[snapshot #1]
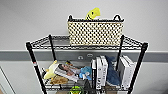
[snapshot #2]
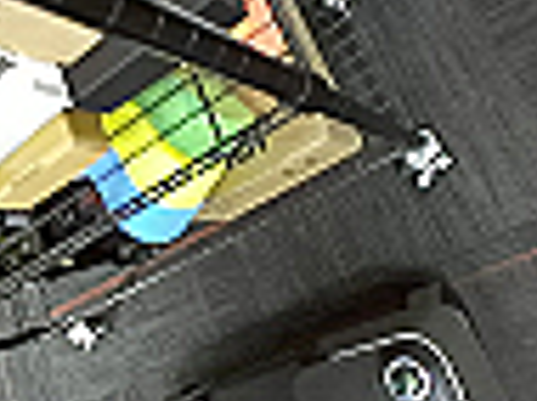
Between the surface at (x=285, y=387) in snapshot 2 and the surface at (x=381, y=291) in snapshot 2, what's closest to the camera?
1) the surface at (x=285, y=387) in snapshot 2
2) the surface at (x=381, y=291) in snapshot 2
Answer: 1) the surface at (x=285, y=387) in snapshot 2
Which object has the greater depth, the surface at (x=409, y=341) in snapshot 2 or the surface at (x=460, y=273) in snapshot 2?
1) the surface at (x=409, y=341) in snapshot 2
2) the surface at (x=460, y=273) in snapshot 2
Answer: 2) the surface at (x=460, y=273) in snapshot 2
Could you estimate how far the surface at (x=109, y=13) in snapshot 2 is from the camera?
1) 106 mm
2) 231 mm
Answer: 2) 231 mm
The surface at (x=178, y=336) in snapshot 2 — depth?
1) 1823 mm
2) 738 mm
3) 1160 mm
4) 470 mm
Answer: 3) 1160 mm
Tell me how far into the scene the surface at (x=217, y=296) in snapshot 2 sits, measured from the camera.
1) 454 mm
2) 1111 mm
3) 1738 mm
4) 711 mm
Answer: 2) 1111 mm
